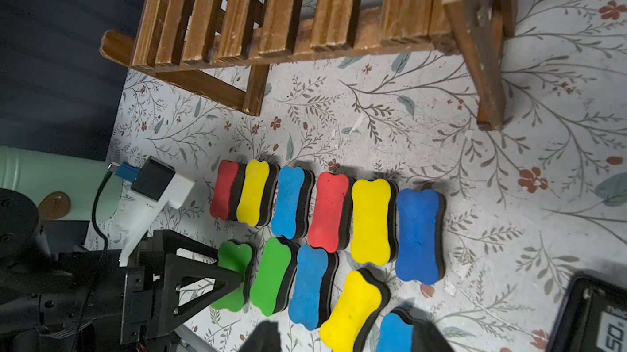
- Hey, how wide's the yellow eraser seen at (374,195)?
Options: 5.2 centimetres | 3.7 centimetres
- 3.7 centimetres
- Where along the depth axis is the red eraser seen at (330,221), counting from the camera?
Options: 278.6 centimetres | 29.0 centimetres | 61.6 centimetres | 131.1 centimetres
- 29.0 centimetres
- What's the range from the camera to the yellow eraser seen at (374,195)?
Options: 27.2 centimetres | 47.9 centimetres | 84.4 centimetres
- 27.2 centimetres
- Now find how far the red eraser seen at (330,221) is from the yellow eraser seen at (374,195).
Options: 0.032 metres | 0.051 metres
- 0.051 metres
